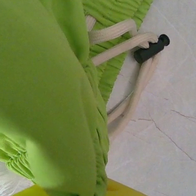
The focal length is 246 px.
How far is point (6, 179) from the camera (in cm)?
16.5
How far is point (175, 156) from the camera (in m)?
0.178
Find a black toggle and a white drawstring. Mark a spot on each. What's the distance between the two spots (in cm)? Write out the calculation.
Black toggle: at (151, 48), depth ≈ 15.4 cm
White drawstring: at (123, 47), depth ≈ 14.6 cm
Difference across the image ≈ 1.9 cm
Depth difference = 15.4 - 14.6 = 0.8 cm
Distance = sqrt(difference across the image^2 + depth difference^2) = sqrt(1.9^2 + 0.8^2) = 2.1 cm
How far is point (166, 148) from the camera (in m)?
0.176
